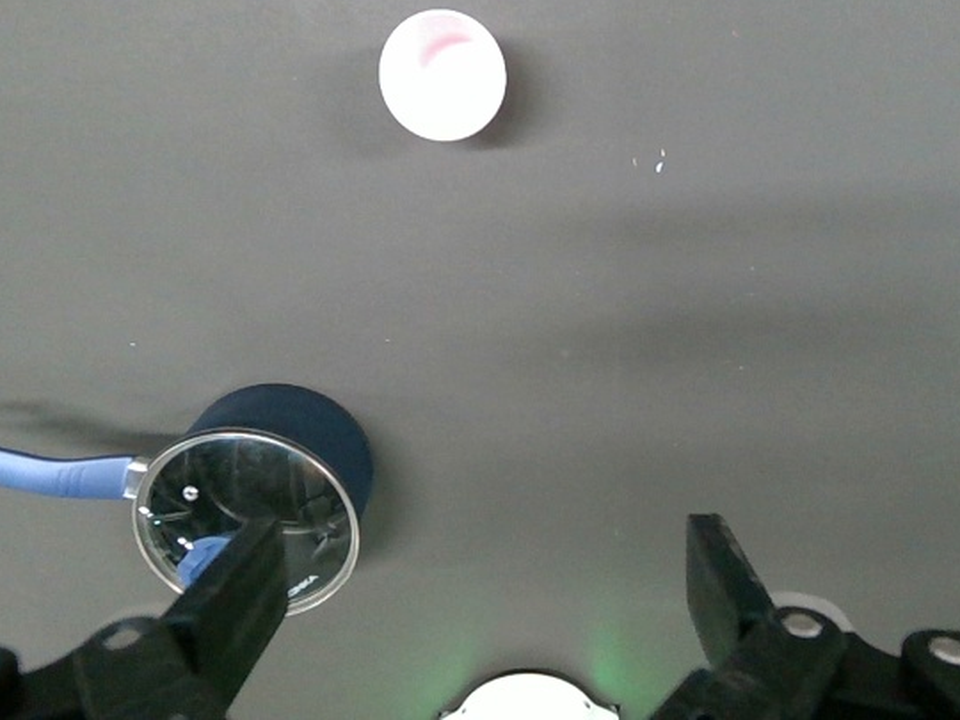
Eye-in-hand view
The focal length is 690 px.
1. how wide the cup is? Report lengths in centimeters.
8.0
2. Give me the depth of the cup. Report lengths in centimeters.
46.4
